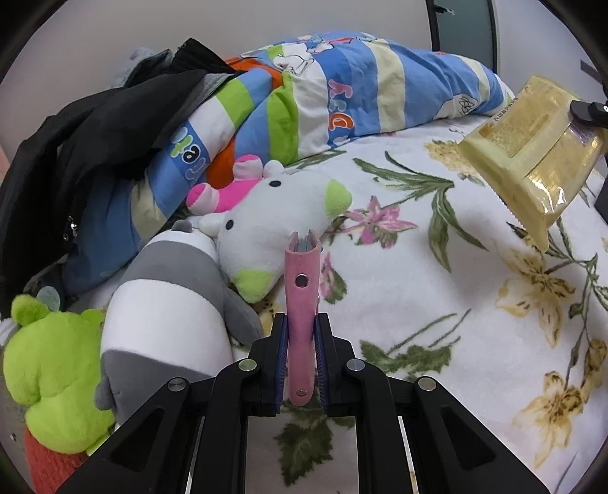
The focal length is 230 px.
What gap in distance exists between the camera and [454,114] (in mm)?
330

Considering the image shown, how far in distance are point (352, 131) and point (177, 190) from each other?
0.287 m

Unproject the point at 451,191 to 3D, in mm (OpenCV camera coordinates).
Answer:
(190, -86, 248)

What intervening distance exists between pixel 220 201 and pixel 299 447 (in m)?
0.262

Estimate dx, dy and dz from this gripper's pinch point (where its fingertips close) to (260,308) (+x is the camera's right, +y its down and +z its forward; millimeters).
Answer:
(-40, 12, 89)

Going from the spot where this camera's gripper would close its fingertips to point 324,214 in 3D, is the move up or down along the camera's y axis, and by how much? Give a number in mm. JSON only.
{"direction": "up", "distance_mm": 74}

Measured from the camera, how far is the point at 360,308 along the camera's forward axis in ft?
0.641

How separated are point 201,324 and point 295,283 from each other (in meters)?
0.087

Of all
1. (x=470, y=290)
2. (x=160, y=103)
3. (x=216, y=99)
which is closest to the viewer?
(x=470, y=290)

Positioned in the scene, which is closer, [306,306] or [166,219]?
[306,306]

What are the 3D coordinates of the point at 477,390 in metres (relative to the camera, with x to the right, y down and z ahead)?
(0.135, 0.102, 0.122)

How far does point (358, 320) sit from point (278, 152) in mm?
266

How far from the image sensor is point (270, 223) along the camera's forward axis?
0.624 feet

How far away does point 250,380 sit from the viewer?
73 mm

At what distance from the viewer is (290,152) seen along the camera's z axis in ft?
1.088

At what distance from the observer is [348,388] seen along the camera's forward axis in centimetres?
7.2

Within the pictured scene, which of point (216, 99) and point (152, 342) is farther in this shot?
point (216, 99)

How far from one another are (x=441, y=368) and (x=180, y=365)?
7.34 inches

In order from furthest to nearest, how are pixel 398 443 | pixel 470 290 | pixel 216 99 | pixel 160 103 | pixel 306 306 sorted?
1. pixel 216 99
2. pixel 160 103
3. pixel 470 290
4. pixel 306 306
5. pixel 398 443

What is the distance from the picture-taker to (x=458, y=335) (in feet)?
0.508

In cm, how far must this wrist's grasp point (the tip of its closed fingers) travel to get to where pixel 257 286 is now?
7.5

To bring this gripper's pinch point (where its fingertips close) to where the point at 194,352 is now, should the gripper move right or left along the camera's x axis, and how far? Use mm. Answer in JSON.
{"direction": "left", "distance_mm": 71}

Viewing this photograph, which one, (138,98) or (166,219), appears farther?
(166,219)

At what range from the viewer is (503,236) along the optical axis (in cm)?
19.2

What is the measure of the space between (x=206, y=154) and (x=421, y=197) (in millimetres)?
291

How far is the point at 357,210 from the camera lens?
0.864ft

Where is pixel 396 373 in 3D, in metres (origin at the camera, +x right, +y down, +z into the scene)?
(0.072, 0.087, 0.155)
